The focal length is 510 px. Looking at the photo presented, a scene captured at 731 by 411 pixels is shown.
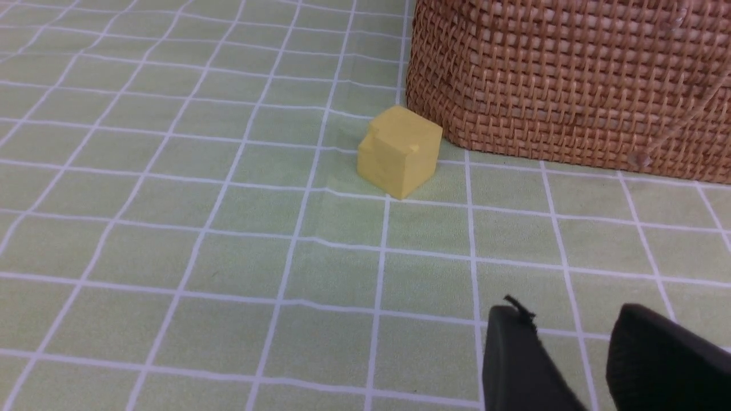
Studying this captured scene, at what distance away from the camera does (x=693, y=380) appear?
9.0cm

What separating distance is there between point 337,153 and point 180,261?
119 mm

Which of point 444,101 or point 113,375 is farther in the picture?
point 444,101

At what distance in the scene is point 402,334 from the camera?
0.240 meters

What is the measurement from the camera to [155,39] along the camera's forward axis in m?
0.417

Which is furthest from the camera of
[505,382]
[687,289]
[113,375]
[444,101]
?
[444,101]

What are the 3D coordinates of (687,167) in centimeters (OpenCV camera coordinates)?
(19.8, -2.8, 32.3)

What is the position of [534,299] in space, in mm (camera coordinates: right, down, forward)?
(83, 44, 260)

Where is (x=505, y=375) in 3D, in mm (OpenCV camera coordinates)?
(22, 27, 84)

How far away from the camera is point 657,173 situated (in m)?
0.330

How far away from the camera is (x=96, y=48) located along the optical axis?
1.318 ft

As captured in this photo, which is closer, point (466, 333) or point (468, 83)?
point (466, 333)

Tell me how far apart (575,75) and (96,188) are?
0.913ft

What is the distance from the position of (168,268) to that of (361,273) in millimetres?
96

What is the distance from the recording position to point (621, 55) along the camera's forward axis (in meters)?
0.280

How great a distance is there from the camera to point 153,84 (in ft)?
1.222

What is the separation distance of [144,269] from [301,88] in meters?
0.184

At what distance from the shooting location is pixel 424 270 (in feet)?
0.877

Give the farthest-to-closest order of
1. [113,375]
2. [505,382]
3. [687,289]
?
[687,289] → [113,375] → [505,382]

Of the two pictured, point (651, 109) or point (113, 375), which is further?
point (651, 109)

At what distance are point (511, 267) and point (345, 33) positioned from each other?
270 mm

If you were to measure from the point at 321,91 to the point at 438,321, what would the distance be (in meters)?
0.206

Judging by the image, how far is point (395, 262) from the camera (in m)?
0.270
